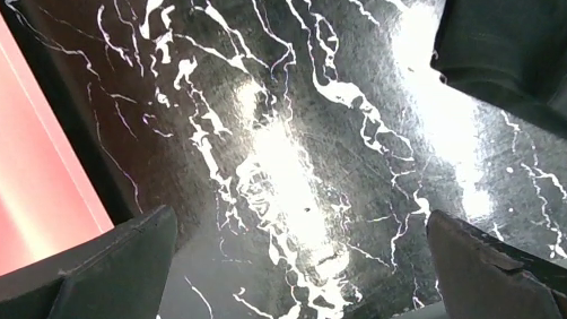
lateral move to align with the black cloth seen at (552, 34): right 15.3 centimetres
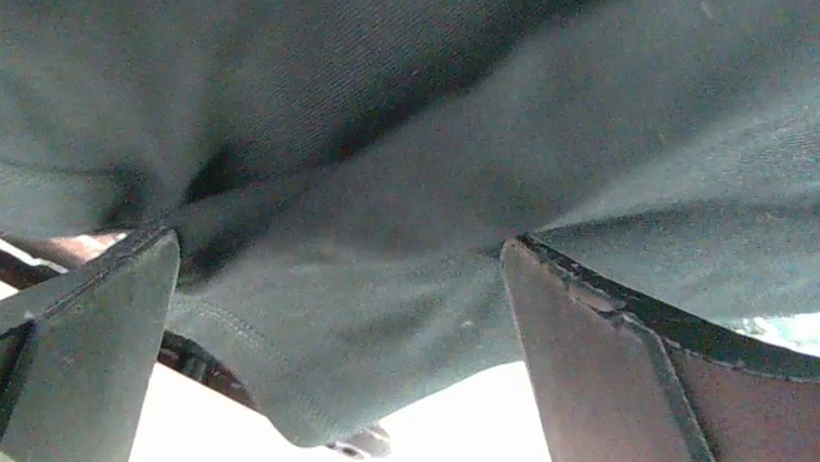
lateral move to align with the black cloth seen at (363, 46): right 0.5 centimetres
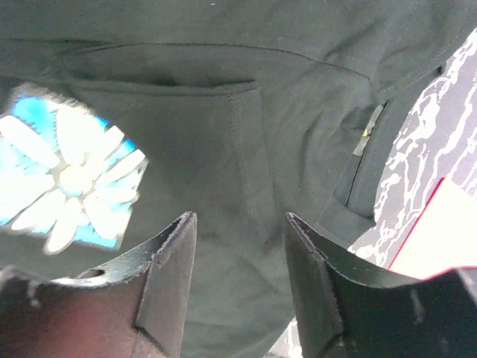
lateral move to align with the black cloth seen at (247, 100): right 0.6 centimetres
